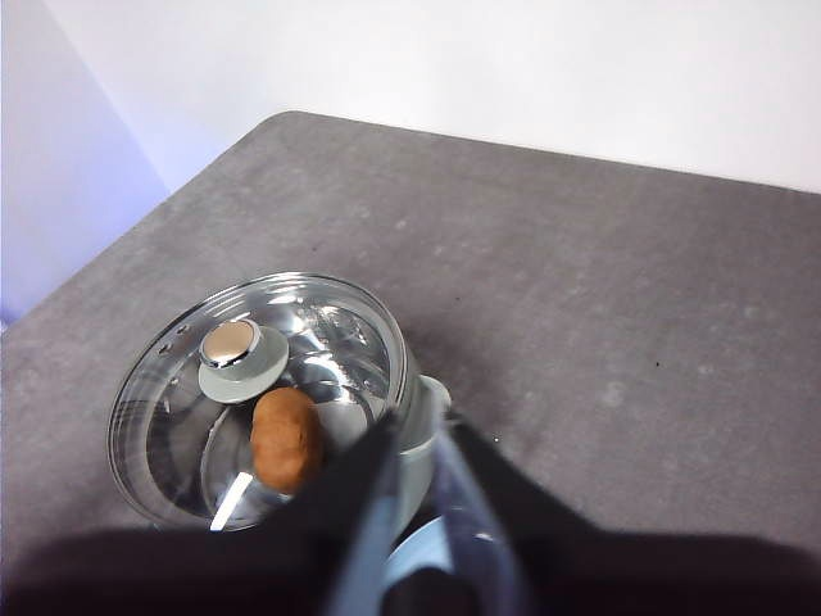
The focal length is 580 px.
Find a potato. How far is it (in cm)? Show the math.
Position in the image: (285, 438)
Opposite edges: (250, 440), (323, 440)
Size in the image = 323 − 250 = 73 px
Physical size ≈ 5.9 cm
Distance from the camera = focal length × physical size / size in the image = 580 × 5.9 / 73 = 46.9 cm
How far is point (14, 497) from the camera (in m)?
0.614
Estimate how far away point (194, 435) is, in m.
0.534
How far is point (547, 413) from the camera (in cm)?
54.7
